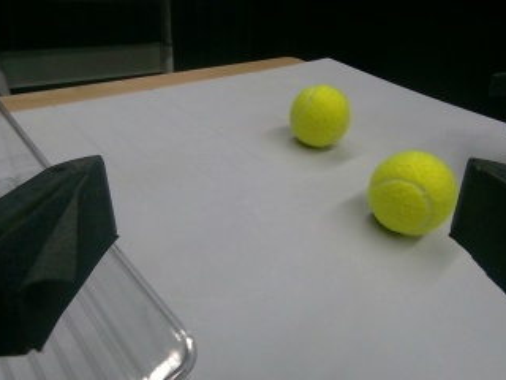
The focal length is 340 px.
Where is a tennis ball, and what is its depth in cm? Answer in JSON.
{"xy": [413, 192], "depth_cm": 24.3}
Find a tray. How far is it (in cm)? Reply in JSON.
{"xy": [119, 338], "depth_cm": 17.8}
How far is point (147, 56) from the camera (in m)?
1.644
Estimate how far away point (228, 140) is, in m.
0.373
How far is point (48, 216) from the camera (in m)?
0.063
